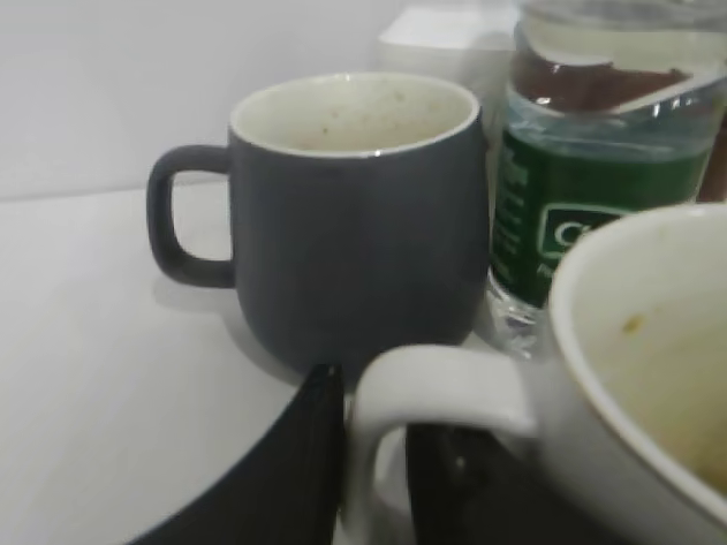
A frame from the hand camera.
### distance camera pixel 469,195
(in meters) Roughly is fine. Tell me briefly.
Roughly 0.17 m.

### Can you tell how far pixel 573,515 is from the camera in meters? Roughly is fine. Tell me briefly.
Maybe 0.07 m.

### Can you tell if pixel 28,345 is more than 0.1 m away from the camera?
yes

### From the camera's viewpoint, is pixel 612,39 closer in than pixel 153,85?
yes

